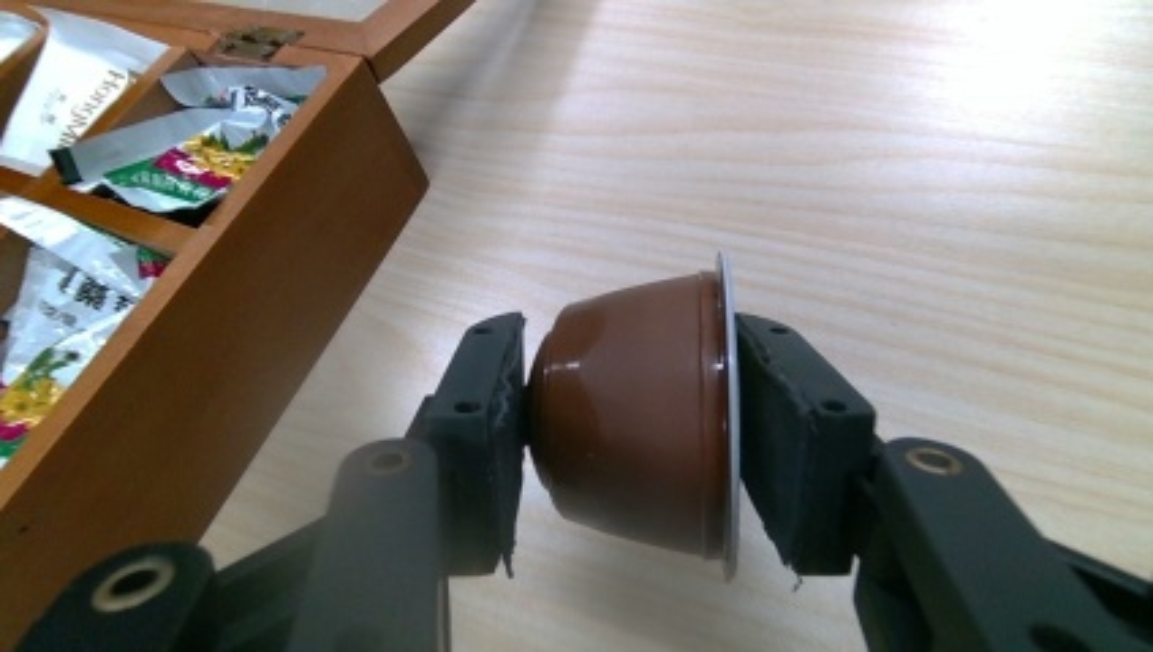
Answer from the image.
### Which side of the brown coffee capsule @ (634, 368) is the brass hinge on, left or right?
Left

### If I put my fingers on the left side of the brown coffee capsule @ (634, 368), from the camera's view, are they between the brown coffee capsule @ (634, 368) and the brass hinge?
Yes

